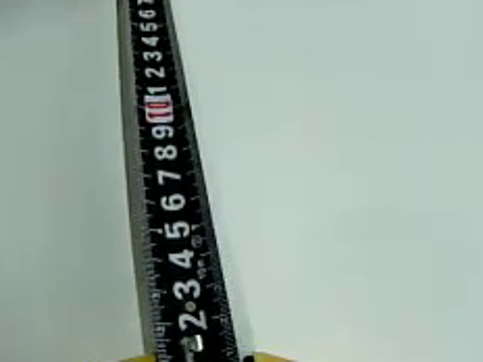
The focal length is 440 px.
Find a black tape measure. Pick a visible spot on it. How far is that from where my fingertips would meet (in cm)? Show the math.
Where the fingertips would meet: at (216, 342), depth ≈ 12.5 cm
Black tape measure: at (196, 356), depth ≈ 11.1 cm
Ahead = object depth − fingertip depth = 11.1 − 12.5 = -1.4 cm
Right of the fingertips ≈ -0.6 cm
Down from the fingertips ≈ -0.3 cm
Total distance = √(ahead² + right² + down²) = √((-1.4)² + (-0.6)² + (-0.3)²) = 1.6 cm
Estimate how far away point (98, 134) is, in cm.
17.5
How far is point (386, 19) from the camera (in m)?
0.23
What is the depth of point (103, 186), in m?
0.16
